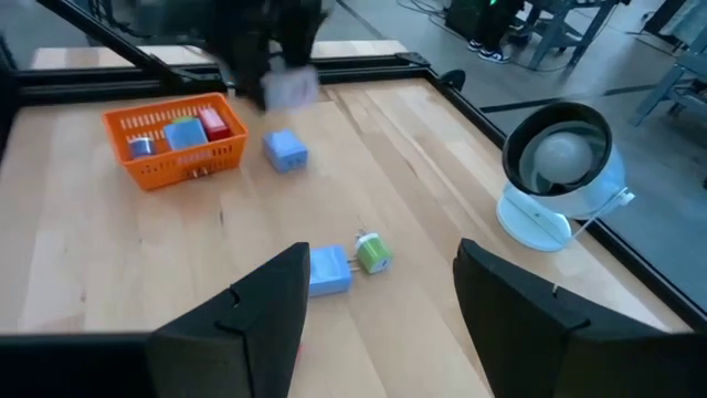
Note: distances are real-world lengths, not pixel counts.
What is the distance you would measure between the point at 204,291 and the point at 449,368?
25.5cm

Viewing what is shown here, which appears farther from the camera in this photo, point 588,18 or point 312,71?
point 588,18

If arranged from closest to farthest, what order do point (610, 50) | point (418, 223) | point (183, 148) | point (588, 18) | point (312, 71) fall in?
1. point (312, 71)
2. point (183, 148)
3. point (418, 223)
4. point (588, 18)
5. point (610, 50)

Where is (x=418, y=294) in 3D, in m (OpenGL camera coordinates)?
(0.074, -0.110, -0.401)

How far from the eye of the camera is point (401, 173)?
1.793 ft

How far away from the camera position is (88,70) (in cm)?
57.5

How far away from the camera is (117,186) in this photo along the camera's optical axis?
444 mm

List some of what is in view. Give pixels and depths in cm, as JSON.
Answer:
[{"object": "block", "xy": [289, 85], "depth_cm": 30.2}, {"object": "orange tray", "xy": [177, 139], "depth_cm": 44.4}]

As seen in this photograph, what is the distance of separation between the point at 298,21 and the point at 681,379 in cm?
32.4

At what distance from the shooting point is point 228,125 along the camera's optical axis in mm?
506

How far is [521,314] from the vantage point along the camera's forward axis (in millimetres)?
71

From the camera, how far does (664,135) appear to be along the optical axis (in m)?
2.694

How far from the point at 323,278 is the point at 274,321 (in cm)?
30.1

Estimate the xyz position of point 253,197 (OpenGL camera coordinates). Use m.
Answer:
(-0.128, -0.002, -0.467)

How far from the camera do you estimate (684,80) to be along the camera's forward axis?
2.625 metres

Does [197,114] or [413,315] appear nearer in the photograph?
[413,315]

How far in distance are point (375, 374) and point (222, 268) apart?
19.1 centimetres

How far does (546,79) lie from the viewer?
10.206 ft
